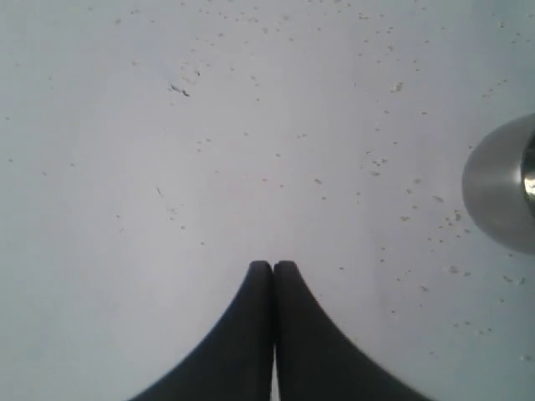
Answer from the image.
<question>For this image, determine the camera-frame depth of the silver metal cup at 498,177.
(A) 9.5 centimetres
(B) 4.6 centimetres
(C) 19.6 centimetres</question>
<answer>(C)</answer>
